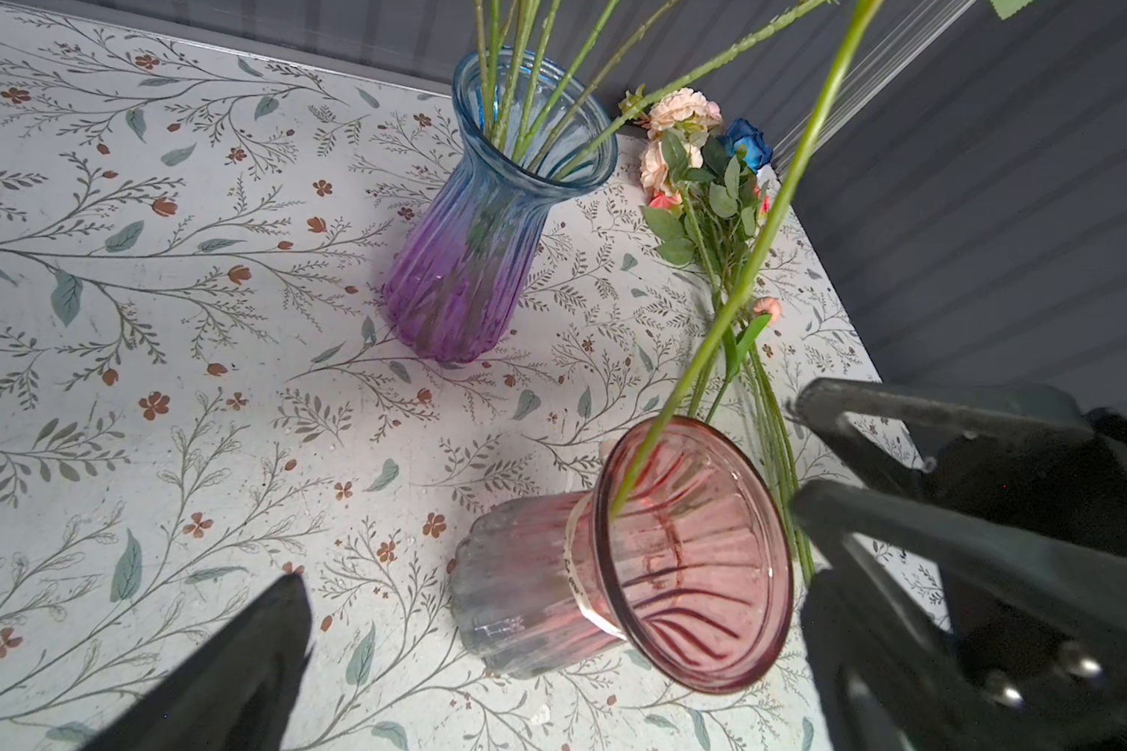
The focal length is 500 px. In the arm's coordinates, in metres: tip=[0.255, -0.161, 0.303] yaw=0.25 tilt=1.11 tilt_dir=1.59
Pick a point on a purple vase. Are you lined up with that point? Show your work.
Purple vase: pixel (454, 286)
Spot straight below the gripper: (357, 659)
Error right in the picture ≈ 0.011 m
Error up in the picture ≈ 0.201 m
Picture right, in the arm's axes = (cos(yaw), sin(yaw)) = (cos(0.25), sin(0.25)) = (0.969, 0.247)
Picture up, in the arm's axes = (-sin(yaw), cos(yaw)) = (-0.247, 0.969)
Move = error right · picture right + error up · picture up = 0.011 · (0.969, 0.247) + 0.201 · (-0.247, 0.969) = (-0.039, 0.197) m
New position = tip + move = (0.255, -0.161) + (-0.039, 0.197) = (0.216, 0.036) m
Distance to move = √((-0.039)² + 0.197²) = 0.201 m
Lined up (within 0.02 m)? 0.201 ≥ 0.02, so no
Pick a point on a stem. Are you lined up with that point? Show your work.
Stem: pixel (553, 97)
Spot straight below the gripper: (357, 659)
Error right in the picture ≈ 0.032 m
Error up in the picture ≈ 0.259 m
Picture right, in the arm's axes = (cos(yaw), sin(yaw)) = (cos(0.25), sin(0.25)) = (0.969, 0.247)
Picture up, in the arm's axes = (-sin(yaw), cos(yaw)) = (-0.247, 0.969)
Move = error right · picture right + error up · picture up = 0.032 · (0.969, 0.247) + 0.259 · (-0.247, 0.969) = (-0.033, 0.259) m
New position = tip + move = (0.255, -0.161) + (-0.033, 0.259) = (0.222, 0.098) m
Distance to move = √((-0.033)² + 0.259²) = 0.261 m
Lined up (within 0.02 m)? 0.261 ≥ 0.02, so no
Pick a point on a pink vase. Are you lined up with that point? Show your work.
Pink vase: pixel (672, 578)
Spot straight below the gripper: (357, 659)
Error right in the picture ≈ 0.127 m
Error up in the picture ≈ 0.027 m
Picture right, in the arm's axes = (cos(yaw), sin(yaw)) = (cos(0.25), sin(0.25)) = (0.969, 0.247)
Picture up, in the arm's axes = (-sin(yaw), cos(yaw)) = (-0.247, 0.969)
Move = error right · picture right + error up · picture up = 0.127 · (0.969, 0.247) + 0.027 · (-0.247, 0.969) = (0.116, 0.058) m
New position = tip + move = (0.255, -0.161) + (0.116, 0.058) = (0.371, -0.103) m
Distance to move = √(0.116² + 0.058²) = 0.130 m
Lined up (within 0.02 m)? 0.130 ≥ 0.02, so no
